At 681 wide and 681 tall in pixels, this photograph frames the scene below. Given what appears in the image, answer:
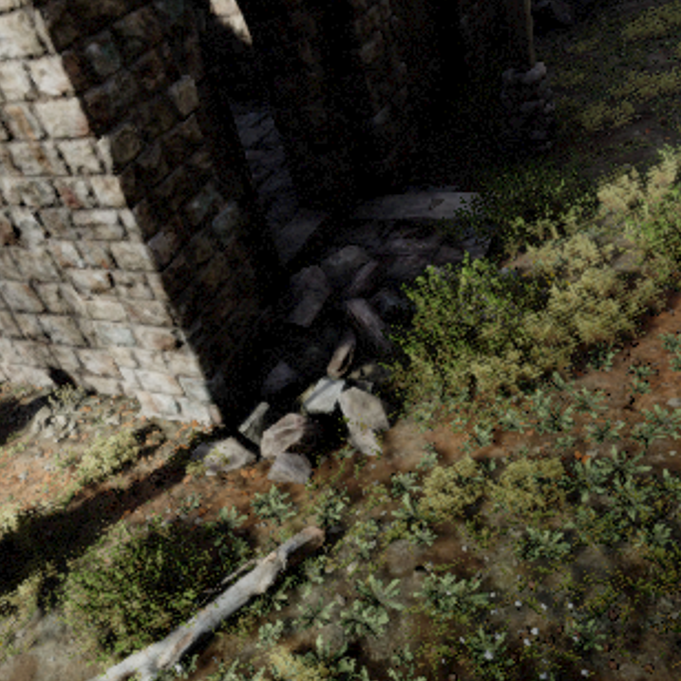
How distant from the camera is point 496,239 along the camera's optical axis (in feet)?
30.4

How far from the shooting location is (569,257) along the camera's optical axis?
837cm

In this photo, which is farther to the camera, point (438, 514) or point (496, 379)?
point (496, 379)

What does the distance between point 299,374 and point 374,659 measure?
10.5ft

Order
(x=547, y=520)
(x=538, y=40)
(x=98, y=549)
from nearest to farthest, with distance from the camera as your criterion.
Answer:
(x=547, y=520)
(x=98, y=549)
(x=538, y=40)

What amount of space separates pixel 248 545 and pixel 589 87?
10417 mm

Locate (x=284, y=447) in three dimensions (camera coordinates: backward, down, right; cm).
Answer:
(-676, 104, -54)

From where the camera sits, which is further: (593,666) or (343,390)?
(343,390)

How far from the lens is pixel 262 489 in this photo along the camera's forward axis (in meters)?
6.83

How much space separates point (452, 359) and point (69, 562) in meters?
4.24

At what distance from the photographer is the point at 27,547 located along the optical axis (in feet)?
22.2

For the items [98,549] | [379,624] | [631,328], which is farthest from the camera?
[631,328]

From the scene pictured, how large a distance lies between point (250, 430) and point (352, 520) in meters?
1.56

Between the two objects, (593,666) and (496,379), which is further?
(496,379)

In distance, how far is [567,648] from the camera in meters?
4.88

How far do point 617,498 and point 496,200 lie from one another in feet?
16.2

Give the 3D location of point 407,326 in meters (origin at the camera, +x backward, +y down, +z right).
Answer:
(-7.99, -0.15, 0.75)

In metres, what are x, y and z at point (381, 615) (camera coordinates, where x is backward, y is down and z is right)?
(-5.39, 2.11, 0.31)

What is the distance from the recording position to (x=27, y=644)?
243 inches

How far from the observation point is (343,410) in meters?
7.03

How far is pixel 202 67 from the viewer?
293 inches

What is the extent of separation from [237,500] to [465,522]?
2.23m

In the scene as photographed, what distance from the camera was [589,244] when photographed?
320 inches
